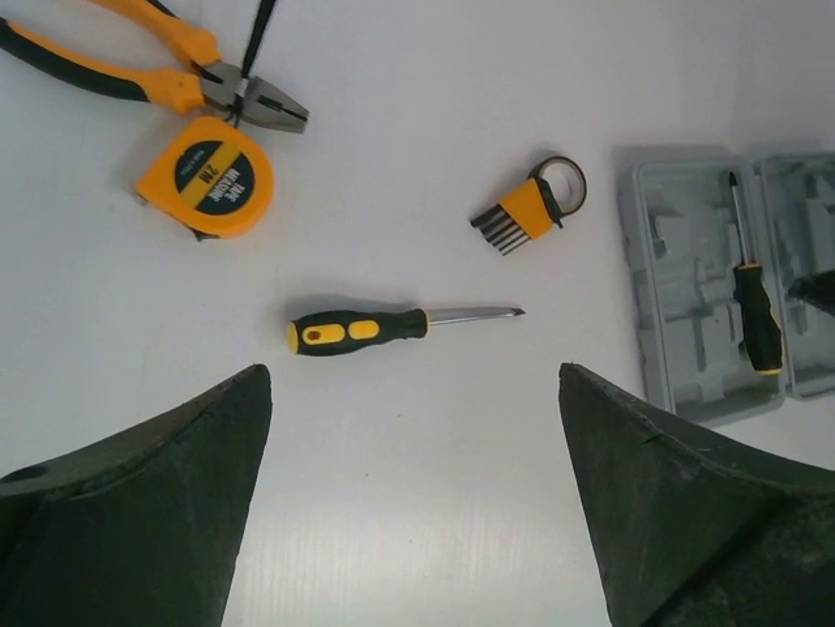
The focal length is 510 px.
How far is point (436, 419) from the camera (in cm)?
32.3
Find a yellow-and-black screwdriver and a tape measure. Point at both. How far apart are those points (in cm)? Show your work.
Yellow-and-black screwdriver: at (326, 333), depth ≈ 27.9 cm
Tape measure: at (210, 182), depth ≈ 26.8 cm
Gap in the image plane ≈ 10.0 cm
Depth gap = 27.9 - 26.8 = 1.1 cm
Straight-line distance = √(gap in the image plane² + depth gap²) = √(10.0² + 1.1²) = 10.1 cm
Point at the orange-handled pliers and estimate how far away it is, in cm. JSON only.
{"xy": [210, 84], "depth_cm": 27.3}
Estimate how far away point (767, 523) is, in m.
0.06
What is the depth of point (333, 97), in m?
0.31
